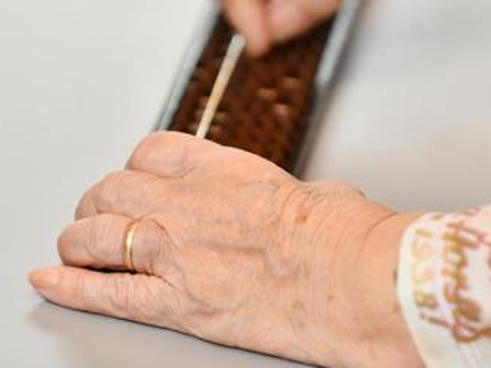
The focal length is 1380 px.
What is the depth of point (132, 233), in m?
0.509
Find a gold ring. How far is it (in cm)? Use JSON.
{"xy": [129, 247], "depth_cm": 50.9}
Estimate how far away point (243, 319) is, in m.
0.493
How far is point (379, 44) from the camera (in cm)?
64.3
